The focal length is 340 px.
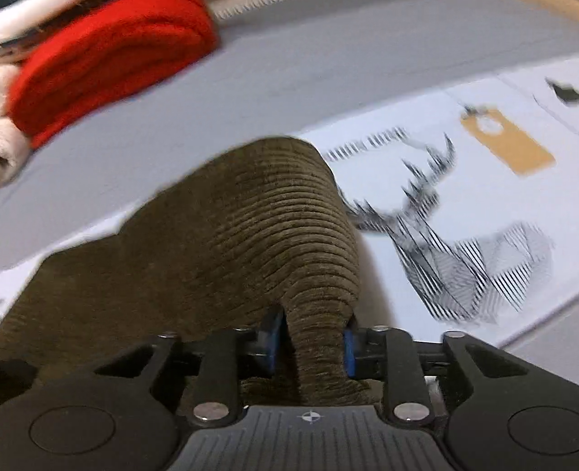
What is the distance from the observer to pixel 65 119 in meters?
0.711

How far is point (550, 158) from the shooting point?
26.6cm

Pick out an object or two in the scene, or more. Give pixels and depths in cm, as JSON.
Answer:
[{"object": "deer drawing", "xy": [443, 246], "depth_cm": 24.9}, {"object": "red knit", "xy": [111, 59], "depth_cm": 63.5}]

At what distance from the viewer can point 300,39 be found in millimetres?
637

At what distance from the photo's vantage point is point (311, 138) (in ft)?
1.269

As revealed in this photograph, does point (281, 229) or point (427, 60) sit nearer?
point (281, 229)

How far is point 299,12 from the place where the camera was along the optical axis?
0.818 m

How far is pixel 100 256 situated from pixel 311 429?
0.244 metres

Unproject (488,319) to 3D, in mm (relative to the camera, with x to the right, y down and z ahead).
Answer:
(136, 58, 200)

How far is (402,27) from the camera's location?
22.26 inches

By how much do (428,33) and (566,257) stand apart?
51.1 centimetres

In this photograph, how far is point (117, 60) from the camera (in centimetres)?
64.1

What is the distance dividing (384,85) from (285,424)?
18.12 inches

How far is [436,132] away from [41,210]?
654 millimetres

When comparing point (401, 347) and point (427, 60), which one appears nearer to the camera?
point (401, 347)

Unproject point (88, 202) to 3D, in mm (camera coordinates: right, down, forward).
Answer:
(-314, -51, 463)

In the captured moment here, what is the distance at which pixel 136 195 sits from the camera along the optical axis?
425 mm
